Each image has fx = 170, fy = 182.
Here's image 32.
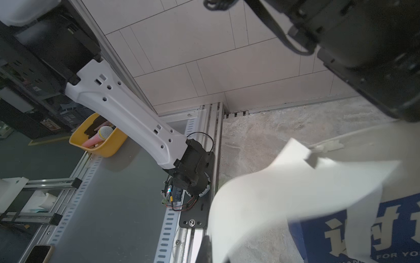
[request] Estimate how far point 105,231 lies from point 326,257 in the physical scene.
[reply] ~0.515 m
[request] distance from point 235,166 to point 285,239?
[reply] ~0.195 m
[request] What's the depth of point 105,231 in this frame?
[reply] ~0.458 m
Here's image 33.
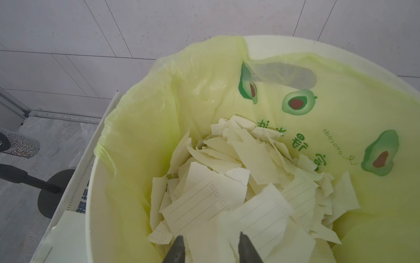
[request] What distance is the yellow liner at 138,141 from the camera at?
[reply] ~0.162 m
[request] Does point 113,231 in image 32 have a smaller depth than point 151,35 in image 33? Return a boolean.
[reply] false
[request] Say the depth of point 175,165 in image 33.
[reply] ~0.217 m
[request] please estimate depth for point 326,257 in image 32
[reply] ~0.193 m
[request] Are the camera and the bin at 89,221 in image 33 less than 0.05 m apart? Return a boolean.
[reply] false
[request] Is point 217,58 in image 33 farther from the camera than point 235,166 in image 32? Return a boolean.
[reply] false
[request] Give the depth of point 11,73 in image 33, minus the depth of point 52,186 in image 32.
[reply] -0.200 m
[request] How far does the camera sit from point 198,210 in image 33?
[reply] ~0.186 m
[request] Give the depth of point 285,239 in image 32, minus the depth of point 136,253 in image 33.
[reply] 0.187 m
